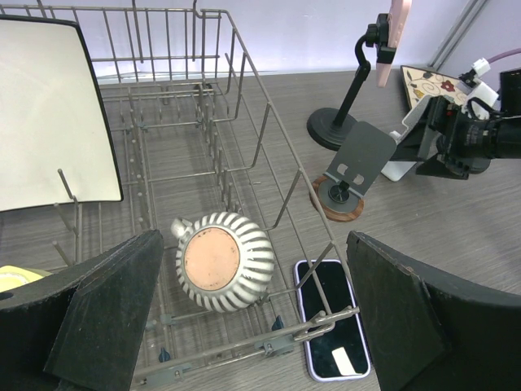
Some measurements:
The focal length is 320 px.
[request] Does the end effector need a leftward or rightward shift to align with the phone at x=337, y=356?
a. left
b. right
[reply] b
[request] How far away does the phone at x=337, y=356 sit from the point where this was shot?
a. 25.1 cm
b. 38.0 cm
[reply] b
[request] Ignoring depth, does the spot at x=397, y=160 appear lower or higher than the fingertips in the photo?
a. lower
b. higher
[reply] b
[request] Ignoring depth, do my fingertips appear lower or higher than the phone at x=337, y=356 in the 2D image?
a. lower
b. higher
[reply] b
